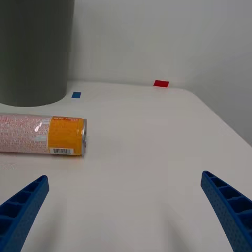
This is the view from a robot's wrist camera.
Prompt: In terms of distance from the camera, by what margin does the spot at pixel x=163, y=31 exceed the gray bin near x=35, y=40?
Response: ~179 mm

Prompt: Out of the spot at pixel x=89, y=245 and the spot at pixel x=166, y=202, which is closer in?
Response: The spot at pixel x=89, y=245

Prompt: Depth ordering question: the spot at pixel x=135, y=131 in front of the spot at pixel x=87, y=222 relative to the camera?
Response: No

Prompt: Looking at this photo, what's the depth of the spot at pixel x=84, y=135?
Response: ~275 mm

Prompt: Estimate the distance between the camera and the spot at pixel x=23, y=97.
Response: ~394 mm

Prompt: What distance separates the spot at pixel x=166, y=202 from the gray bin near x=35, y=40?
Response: ~327 mm

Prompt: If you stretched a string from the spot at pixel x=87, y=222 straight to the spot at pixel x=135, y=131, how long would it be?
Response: ~195 mm

